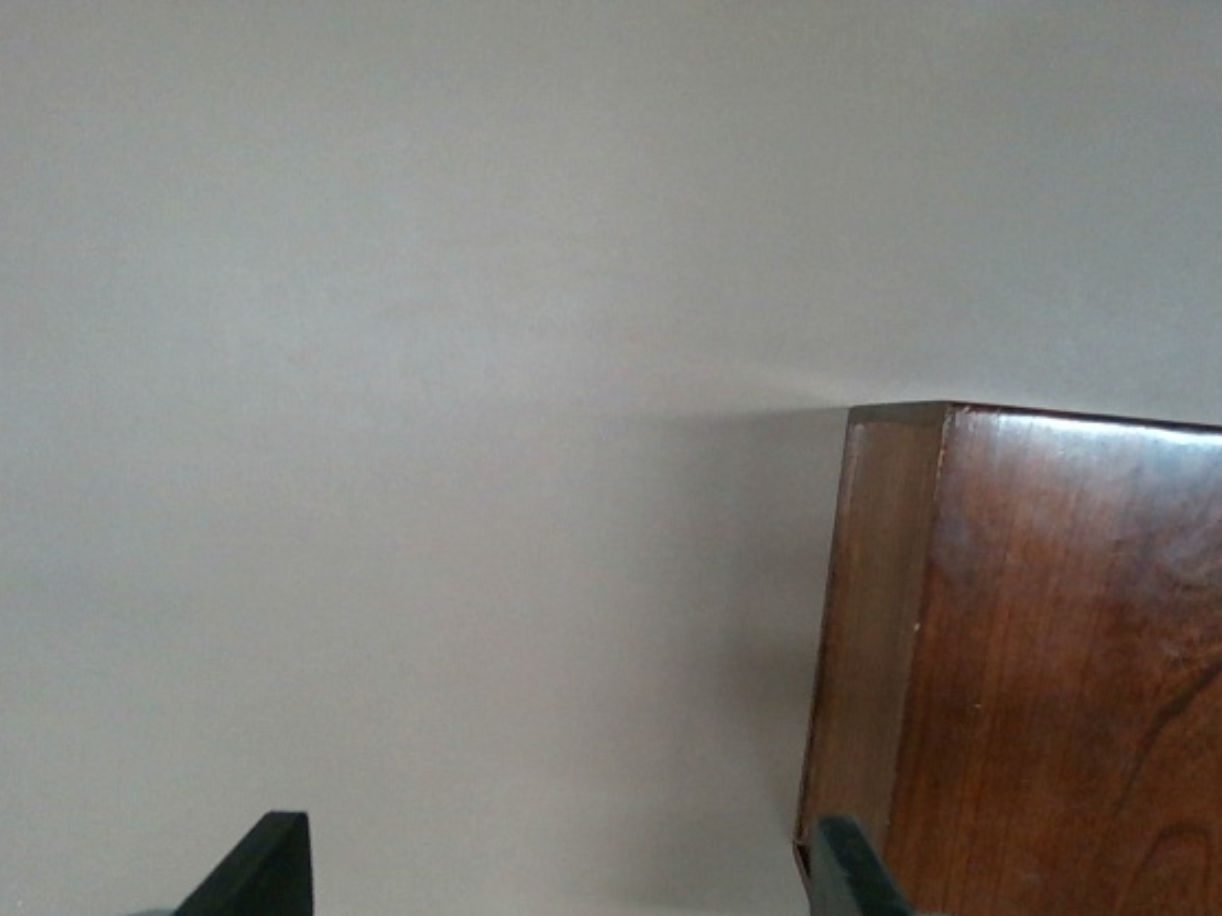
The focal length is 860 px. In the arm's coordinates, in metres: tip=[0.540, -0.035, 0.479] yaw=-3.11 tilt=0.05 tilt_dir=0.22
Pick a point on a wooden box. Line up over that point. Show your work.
Wooden box: at (1064, 699)
Going straight down, the gripper lands at: (632, 557)
Gap right in the image ≈ 0.226 m
Gap up in the image ≈ -0.051 m
Image right, in the arm's axes = (cos(yaw), sin(yaw)) = (cos(-3.11), sin(-3.11)) = (-1.000, -0.032)
Image up, in the arm's axes = (-sin(yaw), cos(yaw)) = (0.032, -1.000)
Move = gap right * image right + gap up * image up = 0.226 * (-1.000, -0.032) + (-0.051) * (0.032, -1.000) = (-0.228, 0.044) m
Target = tip + move = (0.540, -0.035) + (-0.228, 0.044) = (0.312, 0.009) m
Length of the move = sqrt((-0.228)^2 + 0.044^2) = 0.232 m
Already lined up (within 0.02 m)? 0.232 >= 0.02, so no
